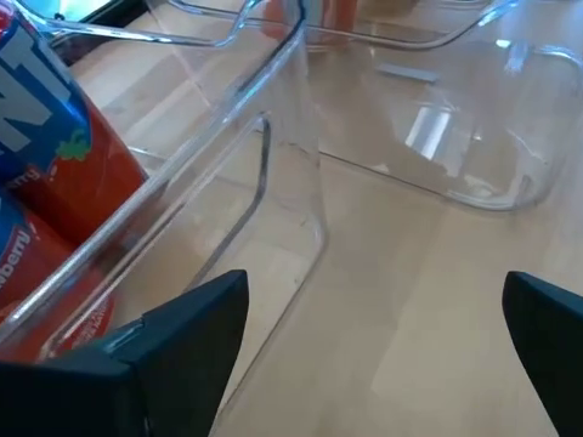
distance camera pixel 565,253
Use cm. about 15.6 cm
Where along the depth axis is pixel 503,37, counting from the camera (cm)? about 26.1 cm
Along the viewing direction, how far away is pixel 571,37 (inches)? about 9.6 in
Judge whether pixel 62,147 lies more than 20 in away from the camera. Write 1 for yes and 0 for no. 0
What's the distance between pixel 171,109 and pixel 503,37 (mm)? about 244 mm
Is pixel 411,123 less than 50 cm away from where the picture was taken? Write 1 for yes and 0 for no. 1
